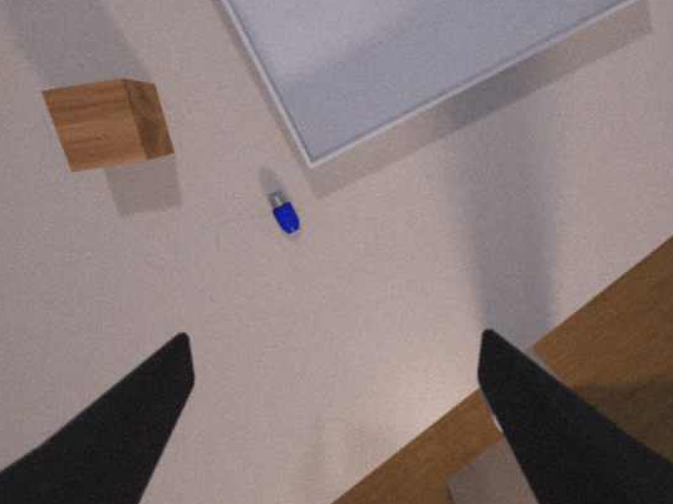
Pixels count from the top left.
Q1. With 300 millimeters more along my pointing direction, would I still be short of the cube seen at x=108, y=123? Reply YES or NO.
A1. NO.

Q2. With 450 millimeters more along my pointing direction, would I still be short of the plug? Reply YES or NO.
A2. NO.

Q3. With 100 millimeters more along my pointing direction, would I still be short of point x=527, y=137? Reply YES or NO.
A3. YES.

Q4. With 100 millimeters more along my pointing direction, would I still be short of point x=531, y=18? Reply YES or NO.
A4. YES.

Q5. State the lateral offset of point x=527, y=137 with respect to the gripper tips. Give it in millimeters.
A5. 180 millimeters right.

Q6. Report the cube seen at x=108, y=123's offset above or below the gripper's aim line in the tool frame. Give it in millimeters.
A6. 61 millimeters up.

